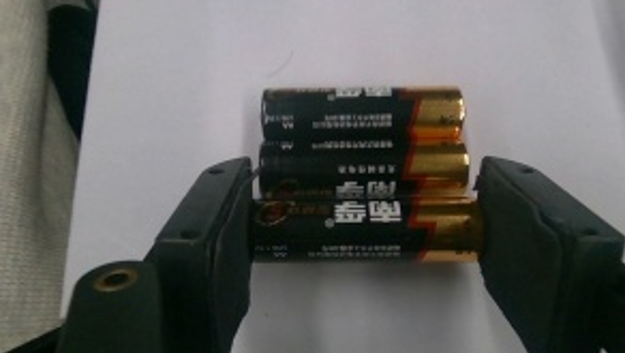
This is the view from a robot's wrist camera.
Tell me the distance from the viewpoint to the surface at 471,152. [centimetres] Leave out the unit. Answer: 12.2
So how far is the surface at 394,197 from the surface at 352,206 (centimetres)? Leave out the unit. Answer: 1.0
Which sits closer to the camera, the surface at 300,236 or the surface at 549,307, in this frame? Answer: surface at 549,307
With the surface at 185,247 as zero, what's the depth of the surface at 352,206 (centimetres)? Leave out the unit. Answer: 2.8
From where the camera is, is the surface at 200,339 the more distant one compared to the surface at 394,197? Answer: No.
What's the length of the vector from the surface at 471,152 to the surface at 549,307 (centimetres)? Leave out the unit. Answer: 6.2
